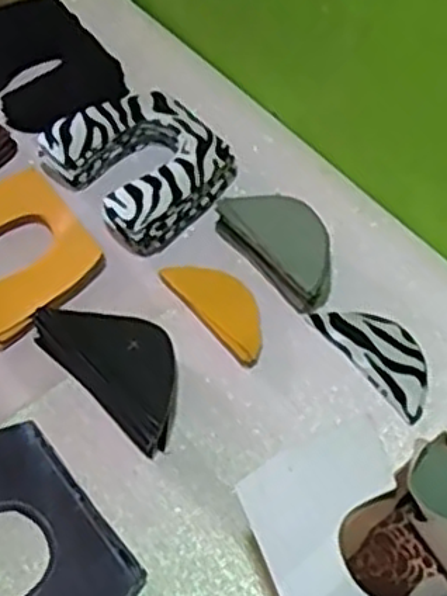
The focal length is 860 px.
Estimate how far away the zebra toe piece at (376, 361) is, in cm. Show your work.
Endpoints: (310, 313), (417, 422)
Actual size ~ 12.0 cm
Apparent size = sqrt((417 - 310)**2 + (422 - 313)**2) = 153 px
Distance from the camera = focal length * actual size / apparent size = 860 * 12.0 / 153 = 67.5 cm
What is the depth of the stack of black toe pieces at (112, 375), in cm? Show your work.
Endpoints: (36, 312), (166, 446)
Actual size ~ 14.7 cm
Apparent size = sqrt((166 - 36)**2 + (446 - 312)**2) = 187 px
Distance from the camera = focal length * actual size / apparent size = 860 * 14.7 / 187 = 67.6 cm
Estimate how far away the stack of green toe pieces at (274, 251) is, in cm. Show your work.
Endpoints: (222, 199), (326, 301)
Actual size ~ 12.3 cm
Apparent size = sqrt((326 - 222)**2 + (301 - 199)**2) = 146 px
Distance from the camera = focal length * actual size / apparent size = 860 * 12.3 / 146 = 72.5 cm
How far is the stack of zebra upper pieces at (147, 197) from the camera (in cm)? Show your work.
Endpoints: (80, 109), (197, 220)
Actual size ~ 14.8 cm
Apparent size = sqrt((197 - 80)**2 + (220 - 109)**2) = 161 px
Distance from the camera = focal length * actual size / apparent size = 860 * 14.8 / 161 = 79.1 cm
